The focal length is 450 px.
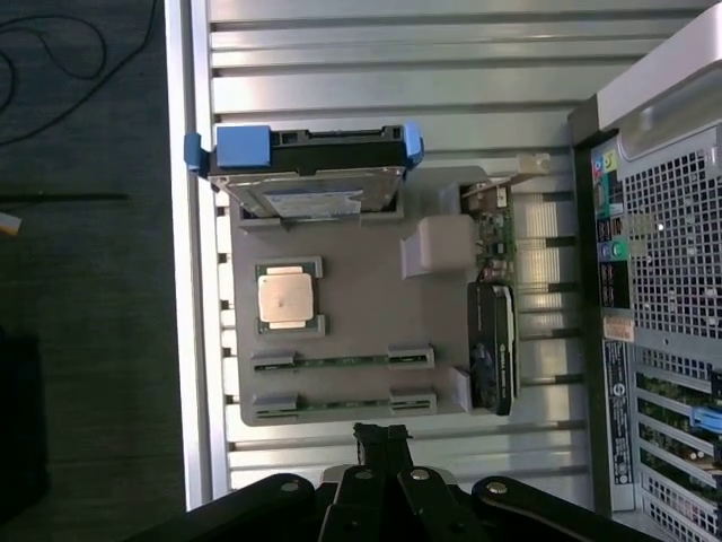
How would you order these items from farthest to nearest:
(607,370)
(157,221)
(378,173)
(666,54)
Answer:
1. (157,221)
2. (607,370)
3. (666,54)
4. (378,173)

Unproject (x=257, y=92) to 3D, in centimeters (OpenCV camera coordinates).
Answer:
(-8.8, -15.9, 38.1)

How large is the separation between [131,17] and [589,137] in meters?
1.371

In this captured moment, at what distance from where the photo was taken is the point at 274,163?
0.222m

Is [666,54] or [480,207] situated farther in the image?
[480,207]

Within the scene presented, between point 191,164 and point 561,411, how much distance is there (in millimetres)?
352

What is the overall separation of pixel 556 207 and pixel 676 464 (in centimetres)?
21.5

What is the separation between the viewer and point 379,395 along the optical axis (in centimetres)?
36.8

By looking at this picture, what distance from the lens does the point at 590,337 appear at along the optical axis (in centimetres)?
36.9

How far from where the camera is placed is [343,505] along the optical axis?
0.090m

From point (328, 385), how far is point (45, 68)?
1393 mm

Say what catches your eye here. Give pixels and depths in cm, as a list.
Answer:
- grey tray (351,304): 36.8 cm
- blue caddy (306,171): 22.3 cm
- square silver processor chip (287,299): 35.5 cm
- expansion card (494,340): 30.1 cm

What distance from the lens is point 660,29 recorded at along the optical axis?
392mm

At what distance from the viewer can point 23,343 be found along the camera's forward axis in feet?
3.934

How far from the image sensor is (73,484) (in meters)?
1.188

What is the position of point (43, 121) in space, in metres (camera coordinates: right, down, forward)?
(-0.884, -0.432, 1.226)

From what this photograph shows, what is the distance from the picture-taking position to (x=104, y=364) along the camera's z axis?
1.198 meters

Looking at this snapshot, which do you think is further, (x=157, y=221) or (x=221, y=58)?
(x=157, y=221)
